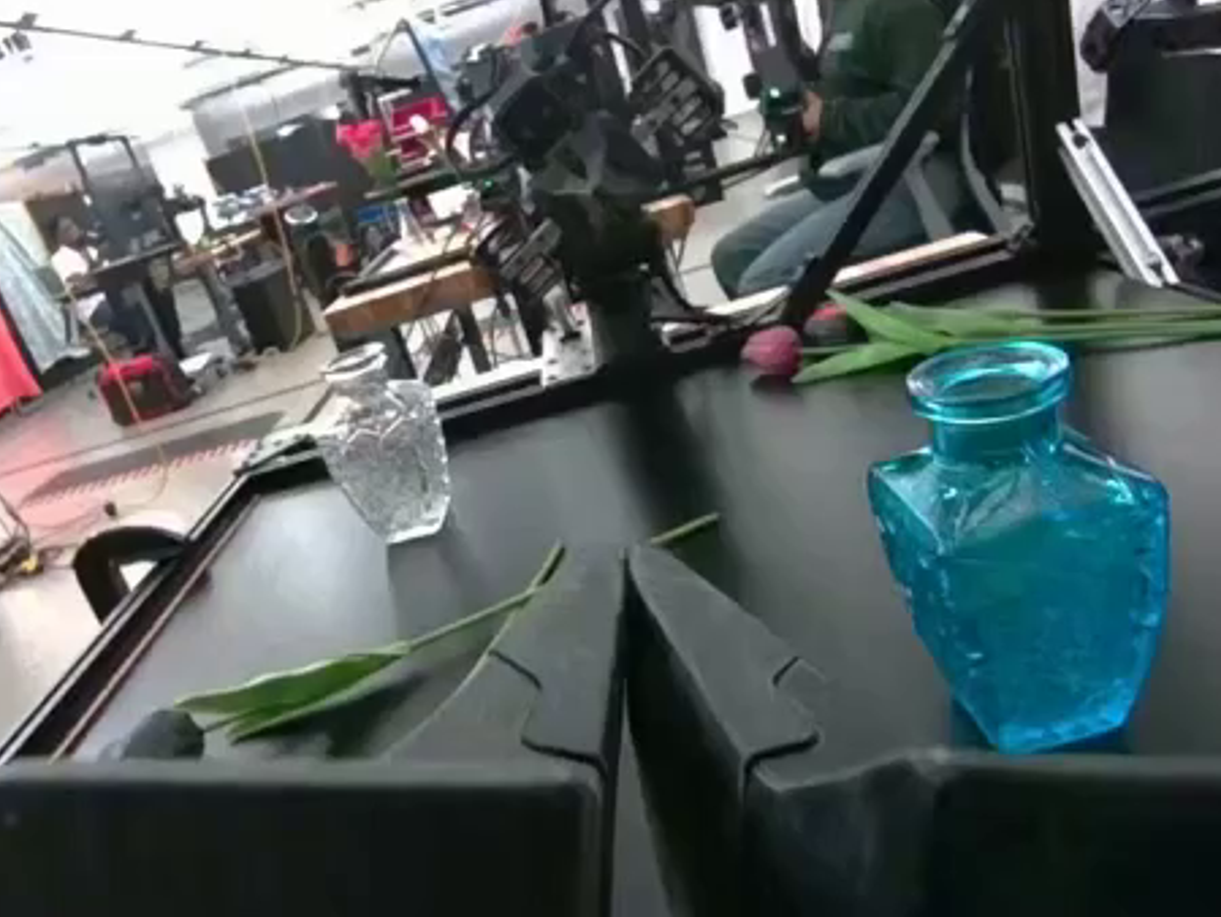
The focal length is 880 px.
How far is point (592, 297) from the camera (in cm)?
75.0
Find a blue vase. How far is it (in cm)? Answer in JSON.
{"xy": [1021, 519], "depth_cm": 25.1}
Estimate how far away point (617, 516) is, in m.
0.542
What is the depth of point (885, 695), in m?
0.336
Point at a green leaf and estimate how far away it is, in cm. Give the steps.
Position in the image: (280, 690)
Edges: (196, 713), (390, 664)
Apparent span = sqrt((390 - 196)^2 + (713 - 664)^2) = 200 px
Physical span: about 9.8 cm
Distance = focal length * physical span / apparent span = 880 * 9.8 / 200 = 43.1 cm
